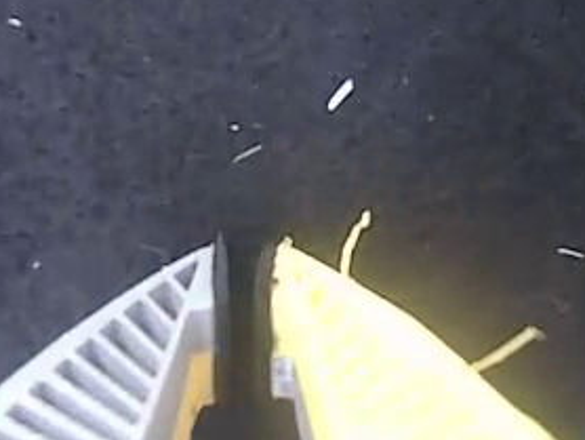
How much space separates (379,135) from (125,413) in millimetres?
61

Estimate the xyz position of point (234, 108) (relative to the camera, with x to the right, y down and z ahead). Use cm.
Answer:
(-0.8, -1.6, 13.9)

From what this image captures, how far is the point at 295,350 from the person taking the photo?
0.112 meters

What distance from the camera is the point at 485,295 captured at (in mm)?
146

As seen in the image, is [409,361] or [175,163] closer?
[409,361]

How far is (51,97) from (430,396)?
0.070 meters

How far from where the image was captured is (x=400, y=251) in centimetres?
14.4

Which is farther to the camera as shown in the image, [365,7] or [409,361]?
[365,7]

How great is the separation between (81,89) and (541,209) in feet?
0.232

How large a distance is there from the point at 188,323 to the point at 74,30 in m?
0.048

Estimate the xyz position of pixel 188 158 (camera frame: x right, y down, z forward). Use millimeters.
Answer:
(-15, -9, 139)

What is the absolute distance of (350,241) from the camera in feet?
0.469

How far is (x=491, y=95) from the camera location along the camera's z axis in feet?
0.466

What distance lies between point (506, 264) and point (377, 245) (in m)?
0.020

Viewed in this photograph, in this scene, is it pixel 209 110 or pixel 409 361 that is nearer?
pixel 409 361

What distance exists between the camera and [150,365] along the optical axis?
0.108 metres

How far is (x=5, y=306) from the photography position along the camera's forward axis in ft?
0.458

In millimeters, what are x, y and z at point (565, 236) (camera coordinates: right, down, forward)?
(42, 3, 146)

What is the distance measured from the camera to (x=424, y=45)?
0.140 m

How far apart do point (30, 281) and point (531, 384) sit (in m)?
0.077

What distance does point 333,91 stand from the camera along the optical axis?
14.0 centimetres
